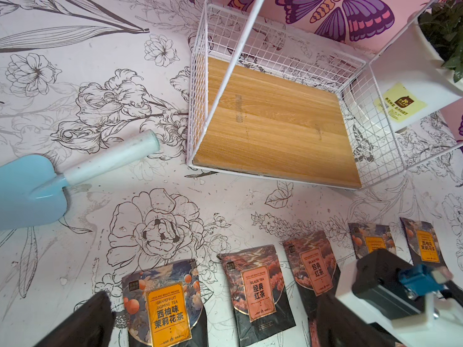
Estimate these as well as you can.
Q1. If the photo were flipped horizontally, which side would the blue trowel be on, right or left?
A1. right

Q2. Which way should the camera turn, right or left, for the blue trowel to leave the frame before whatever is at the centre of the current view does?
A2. right

